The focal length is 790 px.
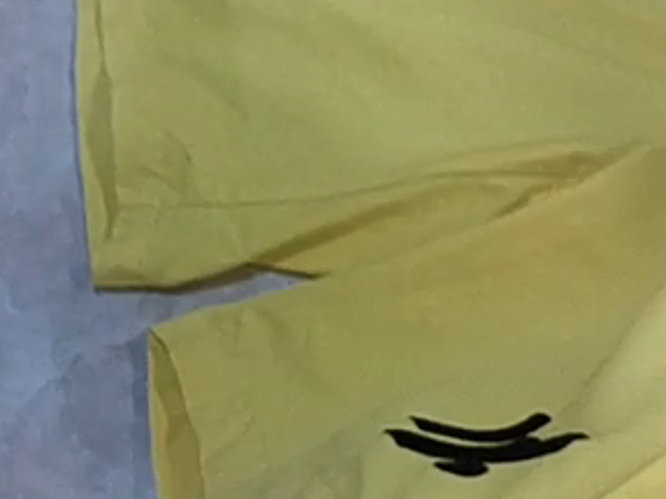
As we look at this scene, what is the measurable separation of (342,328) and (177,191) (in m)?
0.091

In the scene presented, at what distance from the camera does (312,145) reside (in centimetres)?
33.5

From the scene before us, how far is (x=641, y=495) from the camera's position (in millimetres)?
238

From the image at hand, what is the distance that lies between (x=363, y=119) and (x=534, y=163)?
7.6 cm

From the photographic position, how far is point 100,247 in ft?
1.070

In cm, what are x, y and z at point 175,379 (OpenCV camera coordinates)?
(-6.2, 5.2, 30.6)

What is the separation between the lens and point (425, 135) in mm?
333

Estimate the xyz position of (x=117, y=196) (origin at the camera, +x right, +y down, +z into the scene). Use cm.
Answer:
(-9.3, -2.3, 33.2)

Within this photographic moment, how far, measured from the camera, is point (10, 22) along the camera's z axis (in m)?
0.367

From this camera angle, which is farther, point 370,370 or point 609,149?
point 609,149

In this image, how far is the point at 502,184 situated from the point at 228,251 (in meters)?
0.118

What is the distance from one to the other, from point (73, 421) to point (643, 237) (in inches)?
9.95

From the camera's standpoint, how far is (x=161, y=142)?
1.111 feet

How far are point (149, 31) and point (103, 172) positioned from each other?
71mm

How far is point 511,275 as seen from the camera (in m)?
0.319

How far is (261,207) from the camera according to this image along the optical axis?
32.7cm

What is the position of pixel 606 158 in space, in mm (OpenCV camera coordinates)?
(120, -39, 331)

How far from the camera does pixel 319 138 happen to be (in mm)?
336

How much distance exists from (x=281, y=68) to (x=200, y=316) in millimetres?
117

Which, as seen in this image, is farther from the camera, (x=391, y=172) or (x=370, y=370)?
(x=391, y=172)
